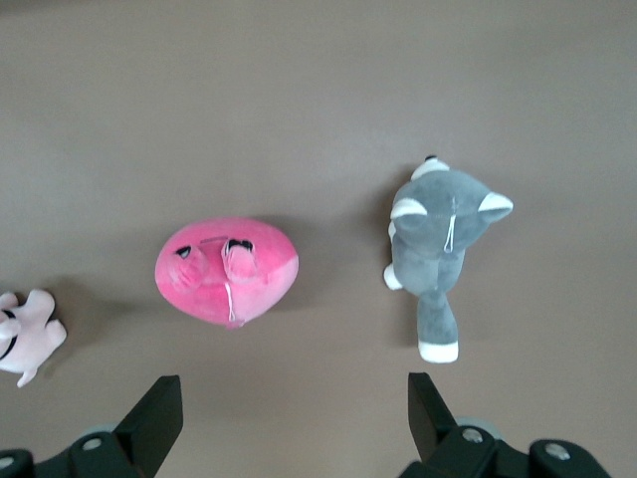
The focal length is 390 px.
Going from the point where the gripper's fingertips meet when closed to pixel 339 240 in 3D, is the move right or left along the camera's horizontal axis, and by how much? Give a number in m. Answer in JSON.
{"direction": "right", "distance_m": 0.040}

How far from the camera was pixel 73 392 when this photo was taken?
0.634 meters

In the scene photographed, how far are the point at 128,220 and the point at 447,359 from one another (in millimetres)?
512

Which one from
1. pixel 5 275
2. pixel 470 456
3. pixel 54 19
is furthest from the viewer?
pixel 5 275

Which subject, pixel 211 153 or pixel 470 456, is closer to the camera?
pixel 470 456

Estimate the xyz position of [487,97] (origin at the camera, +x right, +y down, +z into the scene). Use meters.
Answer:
(0.249, -0.215, 0.573)

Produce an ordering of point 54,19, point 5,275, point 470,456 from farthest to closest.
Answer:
1. point 5,275
2. point 54,19
3. point 470,456

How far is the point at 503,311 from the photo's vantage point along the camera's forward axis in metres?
0.618

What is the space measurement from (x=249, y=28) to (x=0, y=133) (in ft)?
1.337

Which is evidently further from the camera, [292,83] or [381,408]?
[381,408]

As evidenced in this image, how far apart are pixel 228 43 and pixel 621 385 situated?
2.728ft

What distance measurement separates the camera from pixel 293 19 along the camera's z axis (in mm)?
557

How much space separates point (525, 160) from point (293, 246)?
14.85 inches

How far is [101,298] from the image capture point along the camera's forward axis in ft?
2.008

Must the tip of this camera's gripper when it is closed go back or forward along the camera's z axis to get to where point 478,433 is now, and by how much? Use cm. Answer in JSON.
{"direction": "back", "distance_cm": 6.3}

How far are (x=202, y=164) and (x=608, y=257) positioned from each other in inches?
25.71

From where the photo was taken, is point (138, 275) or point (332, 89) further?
point (138, 275)

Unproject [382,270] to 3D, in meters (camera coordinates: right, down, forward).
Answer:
(0.097, 0.047, 0.609)

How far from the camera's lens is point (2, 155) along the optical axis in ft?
1.905

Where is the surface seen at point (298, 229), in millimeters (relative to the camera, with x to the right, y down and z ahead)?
(-36, -17, 599)

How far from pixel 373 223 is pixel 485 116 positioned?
232mm

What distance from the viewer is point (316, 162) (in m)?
0.585

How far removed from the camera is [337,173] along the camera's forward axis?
58.8cm

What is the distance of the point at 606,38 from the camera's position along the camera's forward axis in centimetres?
56.2

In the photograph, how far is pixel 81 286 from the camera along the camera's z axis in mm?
609

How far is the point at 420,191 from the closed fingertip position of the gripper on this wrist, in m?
0.333

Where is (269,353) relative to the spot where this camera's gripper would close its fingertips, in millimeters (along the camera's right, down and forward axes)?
(-73, 123, 463)
